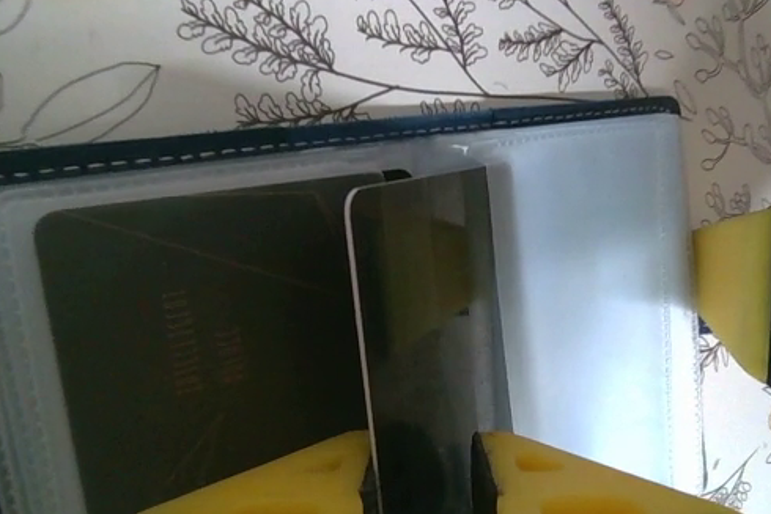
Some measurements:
> The open card holder @ (304,143) is fixed in place; which horizontal direction should the dark grey card @ (430,313) be shifted to reach it?
left
> vertically in the picture, does the dark grey card @ (430,313) go down or up to reach the open card holder @ (304,143)?
up
